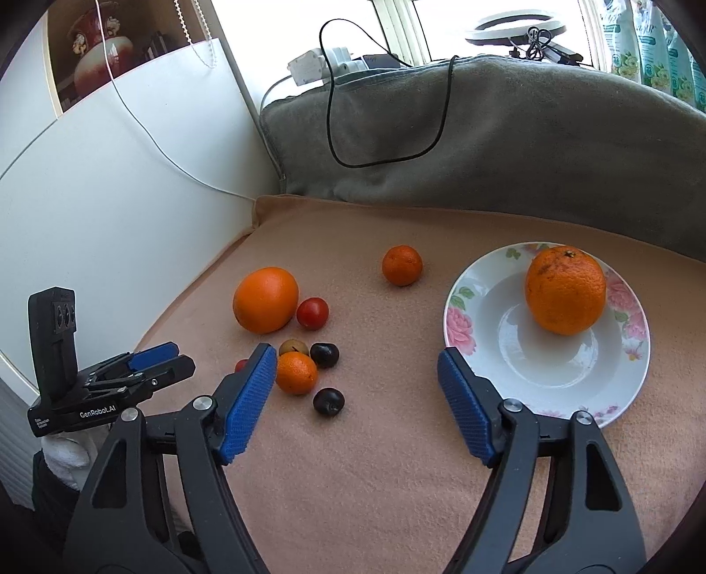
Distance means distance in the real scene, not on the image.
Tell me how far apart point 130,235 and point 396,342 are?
398mm

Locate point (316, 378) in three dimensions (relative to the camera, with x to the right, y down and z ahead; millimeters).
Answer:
(-31, 80, 208)

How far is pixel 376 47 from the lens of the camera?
2.286 feet

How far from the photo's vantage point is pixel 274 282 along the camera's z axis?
265mm

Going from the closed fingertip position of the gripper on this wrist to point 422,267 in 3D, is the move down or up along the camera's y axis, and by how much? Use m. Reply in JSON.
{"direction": "up", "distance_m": 0.047}

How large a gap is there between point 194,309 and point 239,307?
15.9 centimetres

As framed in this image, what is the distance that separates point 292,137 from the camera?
1.297ft

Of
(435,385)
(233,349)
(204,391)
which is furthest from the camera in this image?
(233,349)

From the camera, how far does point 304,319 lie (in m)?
0.259

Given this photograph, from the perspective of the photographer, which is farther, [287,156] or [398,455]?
[287,156]

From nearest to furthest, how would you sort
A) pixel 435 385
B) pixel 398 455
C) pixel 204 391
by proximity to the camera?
pixel 398 455 → pixel 435 385 → pixel 204 391

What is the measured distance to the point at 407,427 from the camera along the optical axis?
0.167 metres

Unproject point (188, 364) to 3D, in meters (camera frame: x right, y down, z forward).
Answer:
(-0.131, 0.067, 0.178)

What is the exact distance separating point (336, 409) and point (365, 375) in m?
0.040

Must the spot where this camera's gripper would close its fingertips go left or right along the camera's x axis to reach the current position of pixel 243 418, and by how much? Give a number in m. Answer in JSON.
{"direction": "left", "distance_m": 0.037}

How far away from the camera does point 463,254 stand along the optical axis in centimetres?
27.5

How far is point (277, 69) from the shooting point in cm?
40.1

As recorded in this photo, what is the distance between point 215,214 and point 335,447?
40.9 centimetres

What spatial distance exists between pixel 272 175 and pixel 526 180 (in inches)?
17.23

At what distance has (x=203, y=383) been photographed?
24.5 cm

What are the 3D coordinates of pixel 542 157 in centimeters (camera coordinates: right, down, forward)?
(18.5, -11.9, 20.1)

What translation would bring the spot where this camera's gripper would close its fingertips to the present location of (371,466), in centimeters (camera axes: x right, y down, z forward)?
(1.0, 9.0, 2.2)

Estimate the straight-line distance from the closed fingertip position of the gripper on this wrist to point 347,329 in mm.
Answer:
125

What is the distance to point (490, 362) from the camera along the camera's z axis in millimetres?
171

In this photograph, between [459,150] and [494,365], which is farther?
[459,150]

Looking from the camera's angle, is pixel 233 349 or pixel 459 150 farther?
pixel 233 349

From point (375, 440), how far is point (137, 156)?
460 mm
